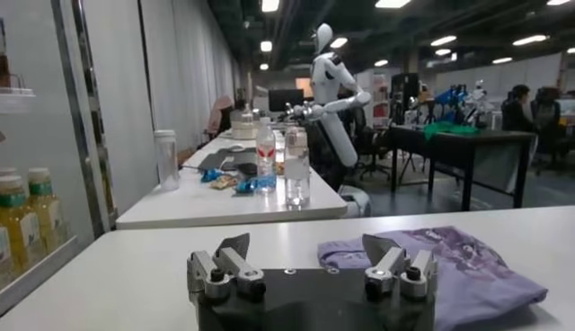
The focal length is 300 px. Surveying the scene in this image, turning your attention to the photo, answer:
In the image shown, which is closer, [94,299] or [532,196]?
[94,299]

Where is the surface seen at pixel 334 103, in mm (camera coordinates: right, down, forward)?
(332, -471, 2106)

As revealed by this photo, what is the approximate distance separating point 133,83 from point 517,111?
190.40 inches

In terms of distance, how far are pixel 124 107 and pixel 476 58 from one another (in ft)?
23.425

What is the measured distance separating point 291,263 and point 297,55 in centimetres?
665.1

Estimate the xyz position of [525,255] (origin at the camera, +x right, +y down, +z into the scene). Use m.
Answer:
(0.414, 0.149, 0.512)

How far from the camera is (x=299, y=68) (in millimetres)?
6541

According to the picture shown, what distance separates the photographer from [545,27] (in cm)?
575.2

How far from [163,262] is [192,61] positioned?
4653 mm

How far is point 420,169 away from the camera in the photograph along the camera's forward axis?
164.50 inches

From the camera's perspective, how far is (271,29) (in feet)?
21.812

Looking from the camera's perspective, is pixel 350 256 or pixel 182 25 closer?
pixel 350 256

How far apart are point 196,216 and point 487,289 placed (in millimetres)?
606

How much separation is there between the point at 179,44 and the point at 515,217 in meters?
4.210

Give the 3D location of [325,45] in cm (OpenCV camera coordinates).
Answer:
(29.5, -97.2, 230.7)

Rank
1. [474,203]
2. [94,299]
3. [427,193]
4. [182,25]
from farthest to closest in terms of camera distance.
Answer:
[182,25]
[427,193]
[474,203]
[94,299]

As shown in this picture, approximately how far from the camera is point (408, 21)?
257.57 inches

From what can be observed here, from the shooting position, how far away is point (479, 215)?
2.260ft

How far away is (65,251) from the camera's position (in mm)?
716

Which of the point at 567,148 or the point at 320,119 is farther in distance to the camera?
the point at 567,148

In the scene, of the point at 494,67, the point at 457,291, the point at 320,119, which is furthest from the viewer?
the point at 494,67

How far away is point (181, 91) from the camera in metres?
3.952

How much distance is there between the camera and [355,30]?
6704 millimetres
